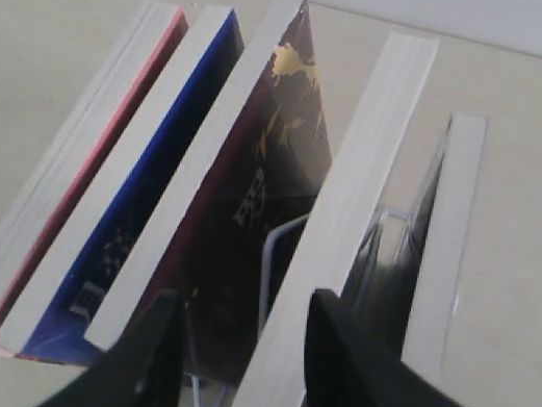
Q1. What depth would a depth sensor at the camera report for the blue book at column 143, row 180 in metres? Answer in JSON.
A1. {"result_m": 0.184}

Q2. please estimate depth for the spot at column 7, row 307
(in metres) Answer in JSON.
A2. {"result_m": 0.166}

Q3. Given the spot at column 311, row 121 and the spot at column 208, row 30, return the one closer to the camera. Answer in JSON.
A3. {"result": "spot at column 208, row 30"}

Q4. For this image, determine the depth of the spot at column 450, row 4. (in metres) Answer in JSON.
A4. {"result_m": 0.395}

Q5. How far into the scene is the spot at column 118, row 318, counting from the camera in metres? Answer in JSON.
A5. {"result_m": 0.155}

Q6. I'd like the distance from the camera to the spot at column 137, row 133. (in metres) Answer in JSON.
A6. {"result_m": 0.182}

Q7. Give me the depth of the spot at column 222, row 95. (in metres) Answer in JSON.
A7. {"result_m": 0.185}

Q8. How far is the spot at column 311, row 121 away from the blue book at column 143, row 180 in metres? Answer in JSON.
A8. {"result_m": 0.105}

